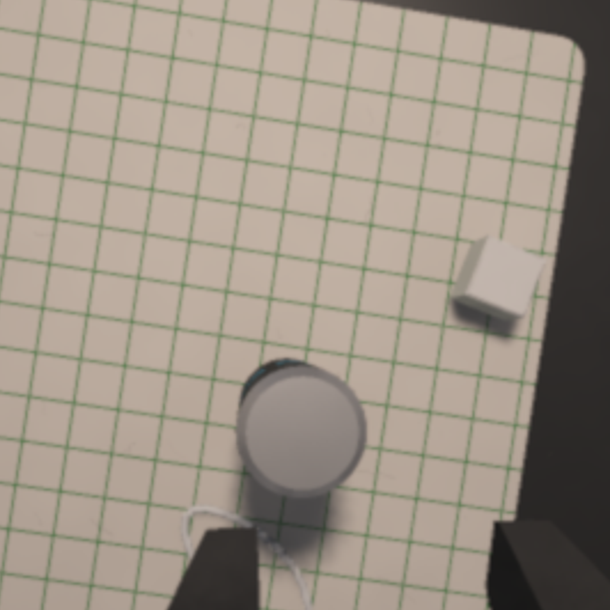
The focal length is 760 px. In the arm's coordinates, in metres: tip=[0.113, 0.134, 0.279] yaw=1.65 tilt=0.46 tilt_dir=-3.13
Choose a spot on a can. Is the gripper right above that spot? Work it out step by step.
Can: at (299, 427)
Going straight down, the gripper lands at: (282, 397)
Offset right in the picture ≈ 0.006 m
Offset up in the picture ≈ -0.013 m
Picture right, in the arm's axes = (cos(yaw), sin(yaw)) = (cos(1.65), sin(1.65)) = (-0.079, 0.997)
Picture up, in the arm's axes = (-sin(yaw), cos(yaw)) = (-0.997, -0.079)
Move = offset right * picture right + offset up * picture up = 0.006 * (-0.079, 0.997) + (-0.013) * (-0.997, -0.079) = (0.012, 0.007) m
Goal = tip + move = (0.113, 0.134) + (0.012, 0.007) = (0.125, 0.141) m
Length of the move = sqrt(0.012^2 + 0.007^2) = 0.014 m
Lined up (within 0.02 m)? 0.014 < 0.02, so yes
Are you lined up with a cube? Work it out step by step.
Cube: at (498, 278)
Going straight down, the gripper lands at: (282, 397)
Offset right in the picture ≈ 0.121 m
Offset up in the picture ≈ 0.053 m
Picture right, in the arm's axes = (cos(yaw), sin(yaw)) = (cos(1.65), sin(1.65)) = (-0.079, 0.997)
Picture up, in the arm's axes = (-sin(yaw), cos(yaw)) = (-0.997, -0.079)
Move = offset right * picture right + offset up * picture up = 0.121 * (-0.079, 0.997) + 0.053 * (-0.997, -0.079) = (-0.062, 0.116) m
Goal = tip + move = (0.113, 0.134) + (-0.062, 0.116) = (0.051, 0.250) m
Length of the move = sqrt((-0.062)^2 + 0.116^2) = 0.132 m
Lined up (within 0.02 m)? 0.132 >= 0.02, so no
